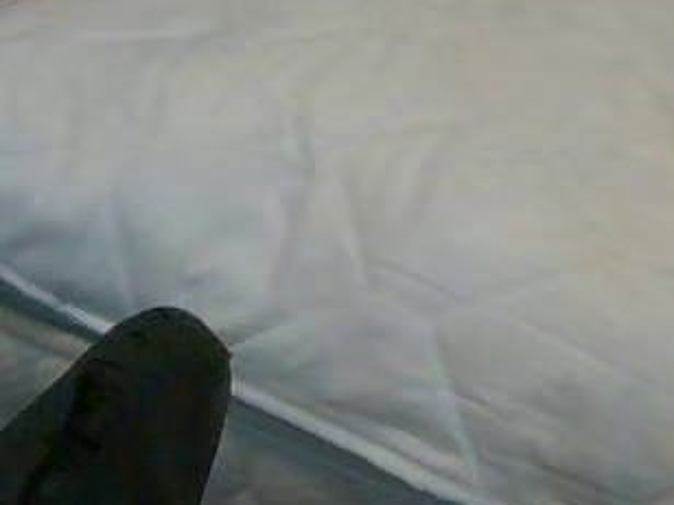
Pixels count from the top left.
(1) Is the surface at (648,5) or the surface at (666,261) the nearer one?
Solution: The surface at (666,261) sits closer.
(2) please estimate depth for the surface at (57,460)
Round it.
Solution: Approximately 7 centimetres.
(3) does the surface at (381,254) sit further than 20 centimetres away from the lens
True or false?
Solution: true
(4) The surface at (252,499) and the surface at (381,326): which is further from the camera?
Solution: The surface at (252,499), it's more distant.
